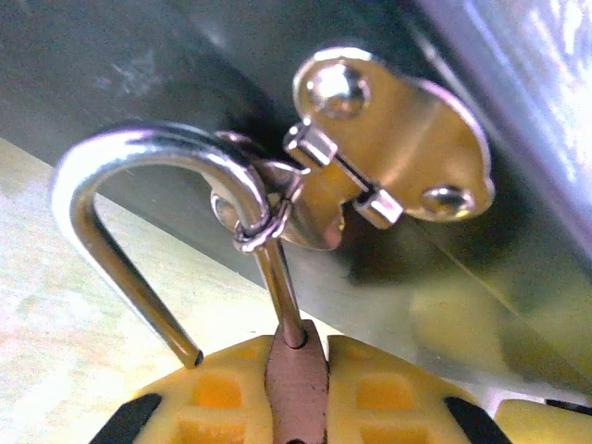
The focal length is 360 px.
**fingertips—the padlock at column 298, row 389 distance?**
3.1 centimetres

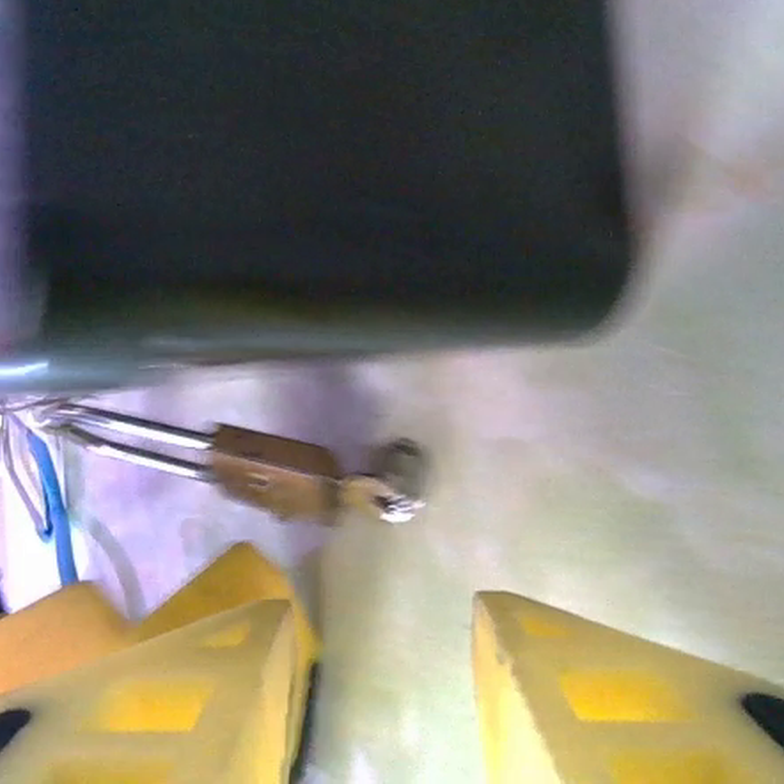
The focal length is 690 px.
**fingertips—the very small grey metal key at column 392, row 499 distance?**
6.0 centimetres

